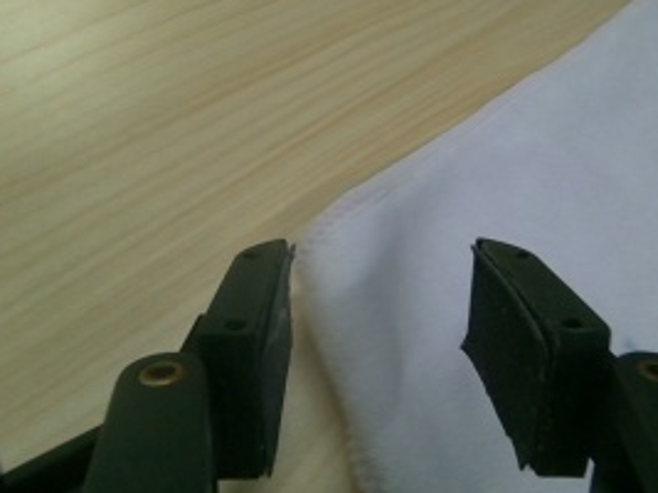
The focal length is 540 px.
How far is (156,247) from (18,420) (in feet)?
0.161

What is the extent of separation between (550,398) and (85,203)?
0.395ft

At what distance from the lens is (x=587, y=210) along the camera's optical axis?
164 mm

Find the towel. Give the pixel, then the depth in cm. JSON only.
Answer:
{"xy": [351, 274], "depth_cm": 12.8}

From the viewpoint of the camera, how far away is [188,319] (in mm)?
129

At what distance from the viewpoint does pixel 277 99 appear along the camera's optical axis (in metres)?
0.172

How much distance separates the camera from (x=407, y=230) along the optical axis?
5.41 inches

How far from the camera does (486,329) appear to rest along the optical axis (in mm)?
91

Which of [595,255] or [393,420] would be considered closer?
[393,420]

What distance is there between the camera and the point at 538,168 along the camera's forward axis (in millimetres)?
169

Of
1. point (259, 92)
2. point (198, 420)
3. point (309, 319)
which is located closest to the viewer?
point (198, 420)

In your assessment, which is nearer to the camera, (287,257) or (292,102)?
(287,257)

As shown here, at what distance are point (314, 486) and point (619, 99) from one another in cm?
17.2

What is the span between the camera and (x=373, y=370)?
0.115m

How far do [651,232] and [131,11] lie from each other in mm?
184

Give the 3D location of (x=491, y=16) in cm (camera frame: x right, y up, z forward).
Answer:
(6.7, 9.5, 22.0)

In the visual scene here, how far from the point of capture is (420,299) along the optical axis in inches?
4.97

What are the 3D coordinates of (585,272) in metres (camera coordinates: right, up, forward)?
(0.072, -0.007, 0.149)
